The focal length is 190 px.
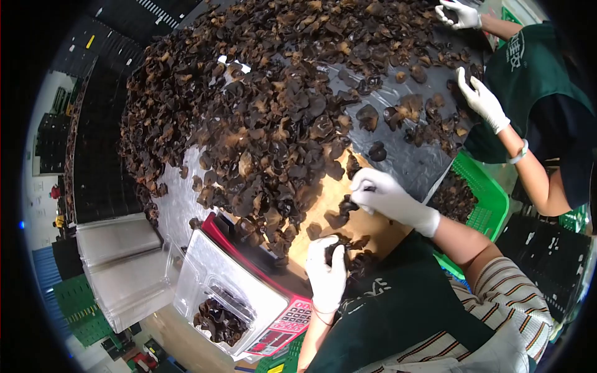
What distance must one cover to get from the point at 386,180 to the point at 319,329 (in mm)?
277

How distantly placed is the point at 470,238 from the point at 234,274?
1.346ft

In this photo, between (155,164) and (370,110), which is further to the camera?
(155,164)

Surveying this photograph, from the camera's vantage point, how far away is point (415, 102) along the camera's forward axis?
30.8 centimetres

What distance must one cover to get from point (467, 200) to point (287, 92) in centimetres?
85.8

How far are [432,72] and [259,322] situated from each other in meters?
0.647

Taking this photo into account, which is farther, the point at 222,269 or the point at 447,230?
the point at 222,269

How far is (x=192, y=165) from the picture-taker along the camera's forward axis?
0.400 m

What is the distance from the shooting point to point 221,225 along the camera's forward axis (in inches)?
14.40

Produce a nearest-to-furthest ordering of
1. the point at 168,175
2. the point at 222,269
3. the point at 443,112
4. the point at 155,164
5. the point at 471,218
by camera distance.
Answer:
the point at 222,269 → the point at 443,112 → the point at 155,164 → the point at 168,175 → the point at 471,218

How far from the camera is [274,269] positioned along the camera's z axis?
38.1 cm

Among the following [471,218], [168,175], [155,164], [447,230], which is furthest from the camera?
[471,218]

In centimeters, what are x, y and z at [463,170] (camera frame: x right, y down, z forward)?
(62.7, -8.9, 63.8)

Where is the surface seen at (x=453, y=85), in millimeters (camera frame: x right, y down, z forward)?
(307, -239, 296)

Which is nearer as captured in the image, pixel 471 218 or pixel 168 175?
pixel 168 175

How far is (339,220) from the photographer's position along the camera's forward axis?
34.6 cm

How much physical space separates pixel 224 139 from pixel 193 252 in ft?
0.719

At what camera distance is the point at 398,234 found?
1.154ft

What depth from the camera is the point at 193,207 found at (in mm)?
403

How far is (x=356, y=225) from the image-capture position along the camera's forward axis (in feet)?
1.189

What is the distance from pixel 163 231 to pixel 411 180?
25.86 inches

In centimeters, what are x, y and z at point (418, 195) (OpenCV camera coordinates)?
(20.1, 0.7, 34.2)

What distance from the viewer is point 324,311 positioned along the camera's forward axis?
274 millimetres
